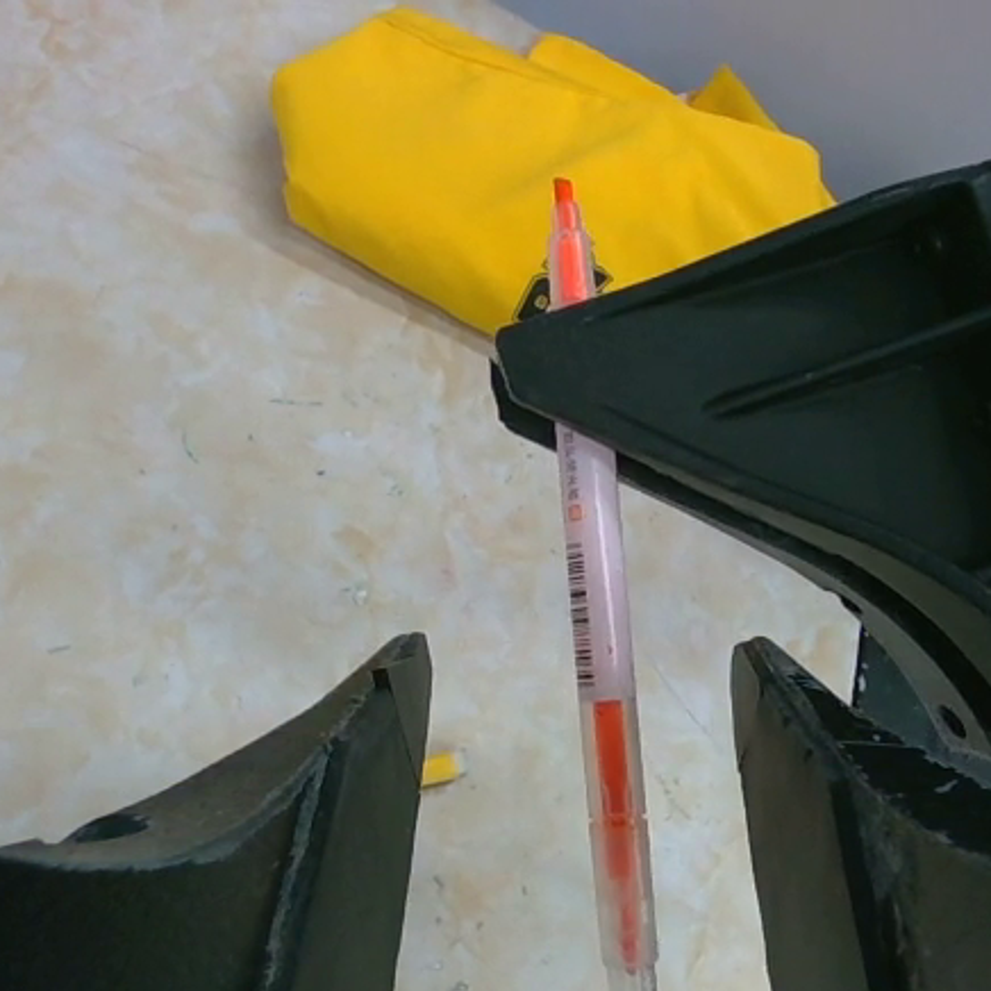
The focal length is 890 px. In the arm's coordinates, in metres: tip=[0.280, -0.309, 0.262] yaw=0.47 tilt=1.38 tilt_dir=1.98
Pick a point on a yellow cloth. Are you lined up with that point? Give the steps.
Yellow cloth: at (428, 137)
Going straight down, the gripper lands at: (585, 661)
Gap right in the image ~ -0.026 m
Gap up in the image ~ 0.361 m
Image right, in the arm's axes = (cos(yaw), sin(yaw)) = (cos(0.47), sin(0.47)) = (0.892, 0.453)
Image up, in the arm's axes = (-sin(yaw), cos(yaw)) = (-0.453, 0.892)
Move = gap right * image right + gap up * image up = -0.026 * (0.892, 0.453) + 0.361 * (-0.453, 0.892) = (-0.187, 0.310) m
New position = tip + move = (0.280, -0.309) + (-0.187, 0.310) = (0.093, 0.001) m
Length of the move = sqrt((-0.187)**2 + 0.310**2) = 0.362 m
Lined up (within 0.02 m)? 0.362 >= 0.02, so no
